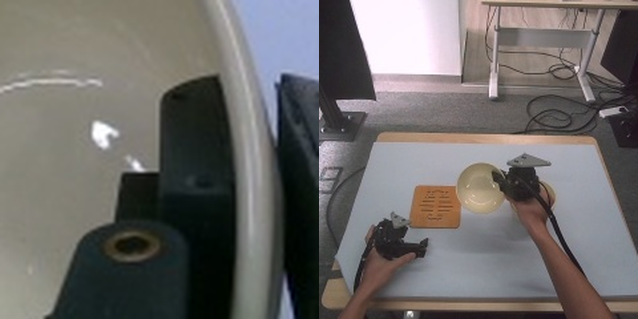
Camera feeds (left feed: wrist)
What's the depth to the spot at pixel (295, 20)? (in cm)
Depth: 34.8 cm.
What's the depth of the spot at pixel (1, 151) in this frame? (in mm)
That's 186 mm.
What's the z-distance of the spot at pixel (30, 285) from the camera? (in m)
0.182 m or so.
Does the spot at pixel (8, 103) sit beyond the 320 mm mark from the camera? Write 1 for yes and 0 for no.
0
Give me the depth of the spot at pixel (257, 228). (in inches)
Approximately 3.1 in.
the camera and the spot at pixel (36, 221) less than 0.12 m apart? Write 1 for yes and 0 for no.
0
